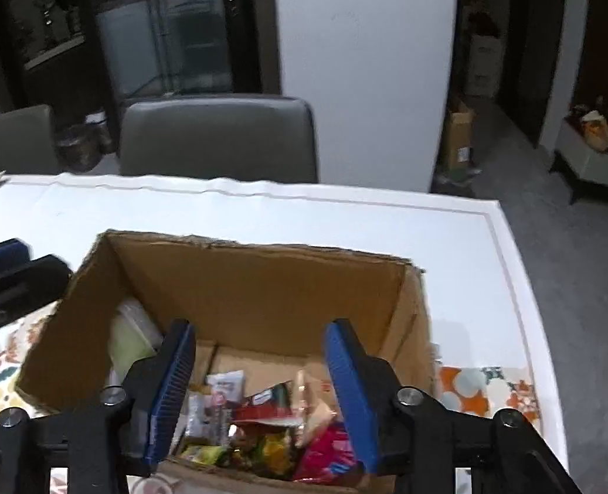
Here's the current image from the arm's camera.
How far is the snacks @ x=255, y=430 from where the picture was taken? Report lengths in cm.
About 25.4 centimeters.

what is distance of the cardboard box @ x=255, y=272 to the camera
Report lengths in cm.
About 25.3 centimeters.

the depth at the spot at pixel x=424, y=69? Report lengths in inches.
About 42.6 inches.

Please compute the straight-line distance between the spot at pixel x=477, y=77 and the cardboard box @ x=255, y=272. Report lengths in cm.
About 340.2 centimeters.

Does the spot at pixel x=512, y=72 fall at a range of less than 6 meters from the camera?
Yes.

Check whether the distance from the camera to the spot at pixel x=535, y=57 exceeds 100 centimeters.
Yes.

